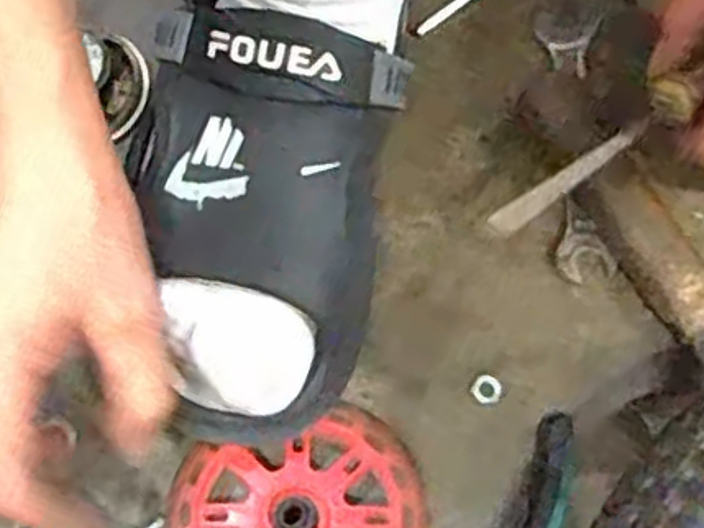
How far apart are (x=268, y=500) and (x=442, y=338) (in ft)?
0.363

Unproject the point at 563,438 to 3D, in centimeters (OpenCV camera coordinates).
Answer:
(8.7, 7.2, 40.5)

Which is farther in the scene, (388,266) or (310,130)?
(388,266)

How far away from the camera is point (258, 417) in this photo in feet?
1.233

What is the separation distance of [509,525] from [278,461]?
0.102 meters

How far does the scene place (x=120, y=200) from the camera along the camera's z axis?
12.29 inches

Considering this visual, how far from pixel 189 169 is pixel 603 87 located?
0.217m

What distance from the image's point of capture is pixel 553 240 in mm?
455

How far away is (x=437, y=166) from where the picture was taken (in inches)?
18.69

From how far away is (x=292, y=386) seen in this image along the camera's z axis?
375mm

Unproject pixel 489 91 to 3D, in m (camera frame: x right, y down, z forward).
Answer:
(0.068, -0.085, 0.495)

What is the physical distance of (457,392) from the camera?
42.9cm

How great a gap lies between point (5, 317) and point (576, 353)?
0.826 feet

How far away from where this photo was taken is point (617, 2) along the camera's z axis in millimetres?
508

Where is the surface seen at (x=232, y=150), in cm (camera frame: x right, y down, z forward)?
(-4.8, -4.5, 38.3)

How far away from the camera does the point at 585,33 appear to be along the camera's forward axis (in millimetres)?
501

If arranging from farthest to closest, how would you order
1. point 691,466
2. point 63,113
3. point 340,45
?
point 340,45 > point 63,113 > point 691,466

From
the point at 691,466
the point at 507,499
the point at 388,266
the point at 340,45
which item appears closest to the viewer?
the point at 691,466

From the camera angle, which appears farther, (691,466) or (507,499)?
(507,499)

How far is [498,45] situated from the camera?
1.652 ft

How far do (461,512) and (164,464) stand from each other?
0.425ft

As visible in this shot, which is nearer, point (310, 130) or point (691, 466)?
point (691, 466)

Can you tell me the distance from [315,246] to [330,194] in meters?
0.021
